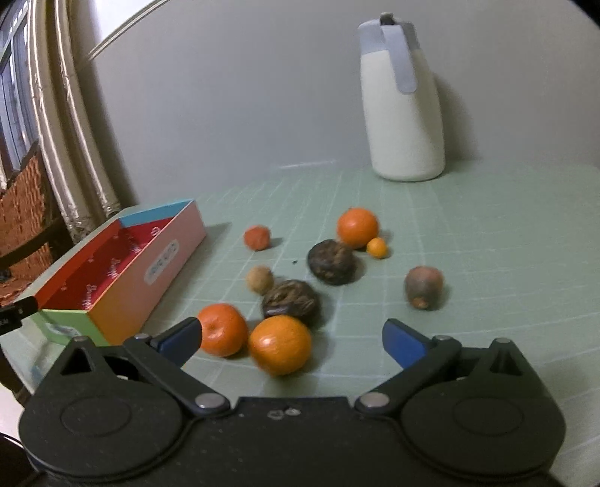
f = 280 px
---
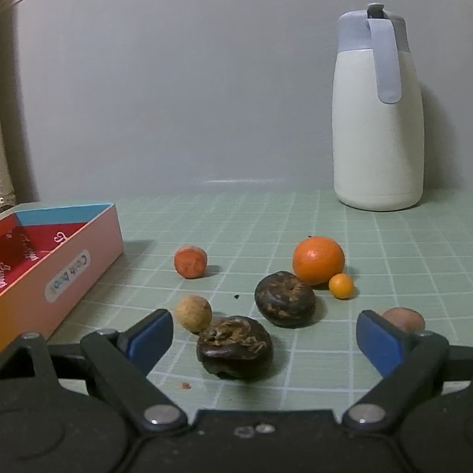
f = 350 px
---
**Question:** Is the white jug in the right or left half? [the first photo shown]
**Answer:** Right

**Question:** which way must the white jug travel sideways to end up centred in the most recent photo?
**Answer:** Left

